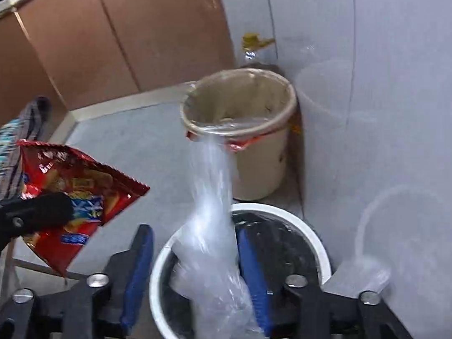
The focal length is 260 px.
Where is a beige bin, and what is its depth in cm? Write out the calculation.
Position in the image: (242, 104)
Opposite edges: (216, 73), (284, 172)
Size in the image = sqrt((284 - 216)**2 + (172 - 73)**2) = 120 px
Real size ~ 31.5 cm
Distance from the camera = focal length * real size / size in the image = 260 * 31.5 / 120 = 68.2 cm
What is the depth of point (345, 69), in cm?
21.7
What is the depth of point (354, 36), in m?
0.173
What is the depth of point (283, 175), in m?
0.666
